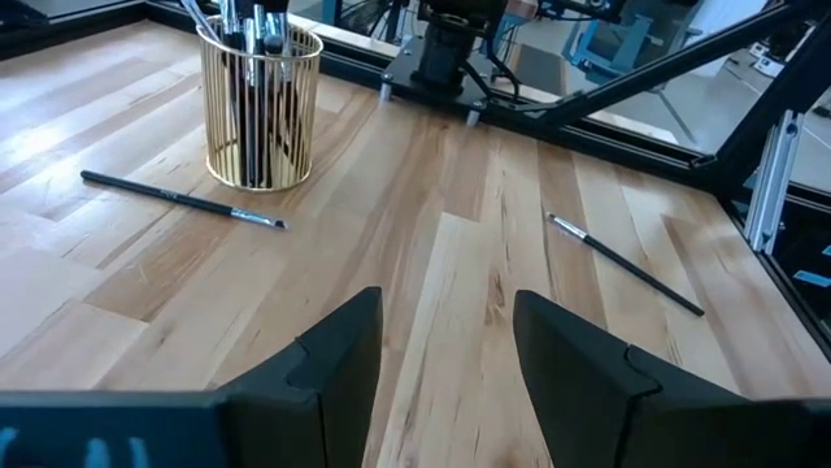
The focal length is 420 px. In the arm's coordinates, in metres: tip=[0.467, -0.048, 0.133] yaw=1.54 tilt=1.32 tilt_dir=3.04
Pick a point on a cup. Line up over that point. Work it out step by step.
Cup: pixel (260, 105)
Going straight down, the gripper lands: below the picture
Gap right in the picture ≈ -0.112 m
Gap up in the picture ≈ 0.205 m
Picture right, in the arm's axes = (cos(yaw), sin(yaw)) = (cos(1.54), sin(1.54)) = (0.031, 1.000)
Picture up, in the arm's axes = (-sin(yaw), cos(yaw)) = (-1.000, 0.031)
Move = gap right × picture right + gap up × picture up = -0.112 × (0.031, 1.000) + 0.205 × (-1.000, 0.031) = (-0.208, -0.106) m
Goal = tip + move = (0.467, -0.048) + (-0.208, -0.106) = (0.259, -0.154) m
Distance to move = √((-0.208)² + (-0.106)²) = 0.233 m
Lined up already (within 0.02 m)? 0.233 ≥ 0.02, so no
